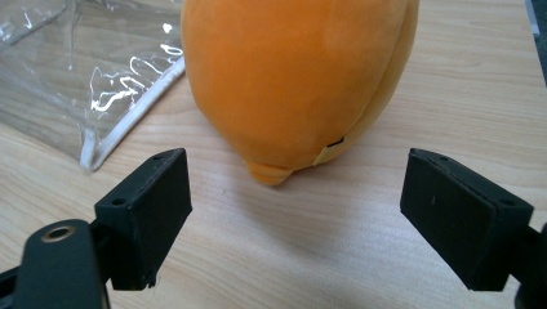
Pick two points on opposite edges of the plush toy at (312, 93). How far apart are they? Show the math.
True span ≈ 9.3 cm
Endpoints: (192, 93), (392, 93)
Span in the image = 392 − 192 = 200 px
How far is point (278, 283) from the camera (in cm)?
13.9
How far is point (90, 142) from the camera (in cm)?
18.8
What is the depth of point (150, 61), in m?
0.262
